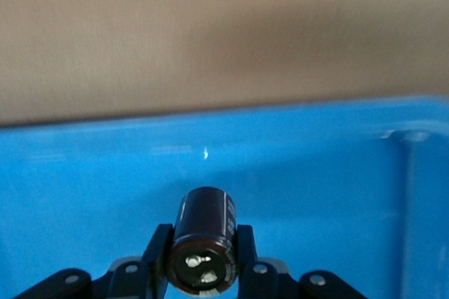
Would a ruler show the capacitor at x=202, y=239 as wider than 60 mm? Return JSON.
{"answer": false}
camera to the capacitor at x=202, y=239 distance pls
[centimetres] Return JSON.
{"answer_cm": 13.2}
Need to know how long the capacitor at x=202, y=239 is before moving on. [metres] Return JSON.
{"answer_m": 0.052}
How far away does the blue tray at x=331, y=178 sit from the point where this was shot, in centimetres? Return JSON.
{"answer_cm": 19.4}
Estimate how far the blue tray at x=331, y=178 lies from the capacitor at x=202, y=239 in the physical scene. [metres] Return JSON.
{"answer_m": 0.096}
